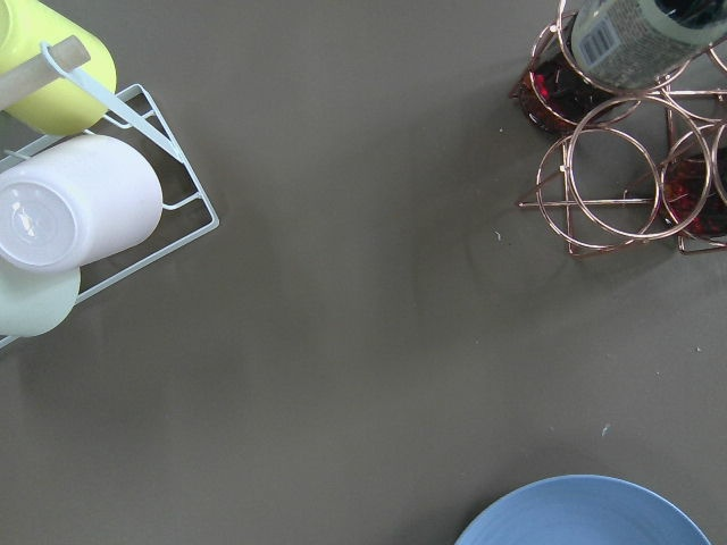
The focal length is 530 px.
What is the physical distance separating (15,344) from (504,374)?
393mm

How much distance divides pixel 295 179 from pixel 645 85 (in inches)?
10.04

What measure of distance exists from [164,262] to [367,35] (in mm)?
249

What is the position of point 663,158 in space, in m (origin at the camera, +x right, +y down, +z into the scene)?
(0.243, -0.095, 0.427)

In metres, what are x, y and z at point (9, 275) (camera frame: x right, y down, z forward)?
(-0.197, 0.000, 0.293)

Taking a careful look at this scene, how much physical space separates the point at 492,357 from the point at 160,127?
0.326 metres

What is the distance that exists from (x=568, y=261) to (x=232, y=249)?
27.0 cm

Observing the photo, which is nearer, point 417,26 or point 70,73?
point 70,73

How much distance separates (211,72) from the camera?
1.421ft

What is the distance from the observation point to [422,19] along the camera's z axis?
434 millimetres

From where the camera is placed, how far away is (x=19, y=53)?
28.6 centimetres

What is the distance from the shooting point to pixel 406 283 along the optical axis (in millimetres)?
424

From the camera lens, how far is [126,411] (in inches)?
16.51

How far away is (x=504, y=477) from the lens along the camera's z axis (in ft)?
1.368

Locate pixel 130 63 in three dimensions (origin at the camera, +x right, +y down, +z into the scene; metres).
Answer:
(-0.192, -0.175, 0.434)

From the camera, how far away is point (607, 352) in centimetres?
42.0

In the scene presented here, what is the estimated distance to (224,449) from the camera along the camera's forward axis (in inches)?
16.43

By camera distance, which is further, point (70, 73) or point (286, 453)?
point (286, 453)

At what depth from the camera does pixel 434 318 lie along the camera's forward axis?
422mm

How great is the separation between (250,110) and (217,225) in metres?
0.098
